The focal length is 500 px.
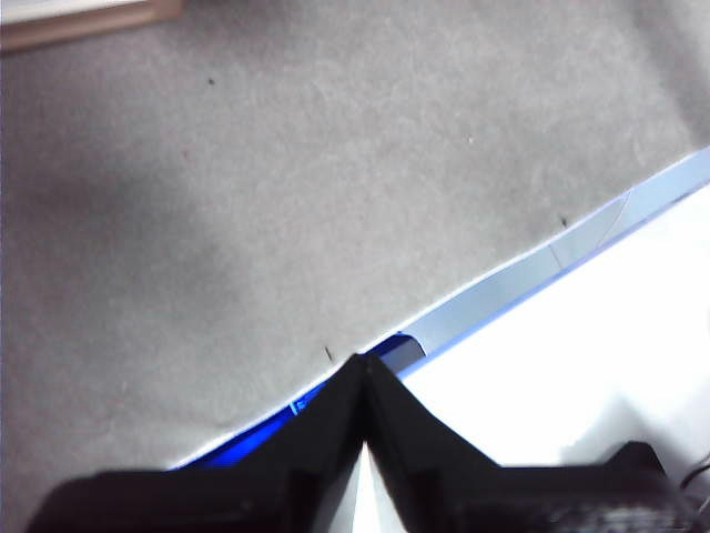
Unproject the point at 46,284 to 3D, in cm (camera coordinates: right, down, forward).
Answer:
(-15.6, 0.9, 24.8)

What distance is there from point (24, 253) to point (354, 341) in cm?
17.8

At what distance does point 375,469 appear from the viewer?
0.107 meters

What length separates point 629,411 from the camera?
0.381 m

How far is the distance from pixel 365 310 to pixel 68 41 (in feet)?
0.734

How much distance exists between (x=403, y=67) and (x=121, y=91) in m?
0.187

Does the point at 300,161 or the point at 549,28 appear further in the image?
the point at 549,28

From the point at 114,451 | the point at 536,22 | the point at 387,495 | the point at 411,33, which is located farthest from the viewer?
the point at 536,22

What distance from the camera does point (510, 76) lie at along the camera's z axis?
403mm

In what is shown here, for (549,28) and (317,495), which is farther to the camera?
(549,28)

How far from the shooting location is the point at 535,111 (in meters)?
0.406

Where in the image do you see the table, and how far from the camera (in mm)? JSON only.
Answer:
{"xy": [279, 200], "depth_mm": 305}

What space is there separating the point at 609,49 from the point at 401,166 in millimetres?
261

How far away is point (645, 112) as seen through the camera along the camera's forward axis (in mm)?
461

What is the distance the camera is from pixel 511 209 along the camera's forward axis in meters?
0.376

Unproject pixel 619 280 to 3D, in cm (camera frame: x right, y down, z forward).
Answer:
(20.5, 1.1, 40.5)

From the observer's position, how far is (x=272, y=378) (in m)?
0.282

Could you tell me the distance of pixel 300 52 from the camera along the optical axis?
1.085ft
